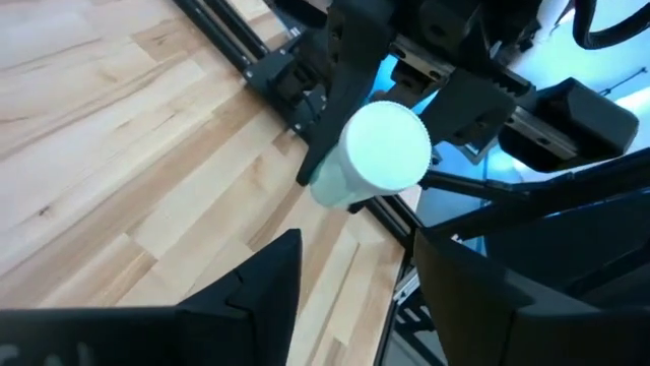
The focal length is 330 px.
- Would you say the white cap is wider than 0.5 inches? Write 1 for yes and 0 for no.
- 1
